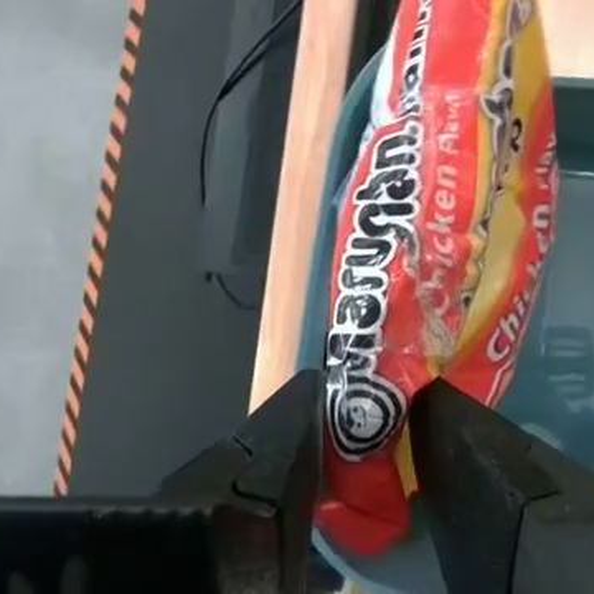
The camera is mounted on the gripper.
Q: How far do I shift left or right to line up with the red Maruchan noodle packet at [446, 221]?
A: right: 11 mm
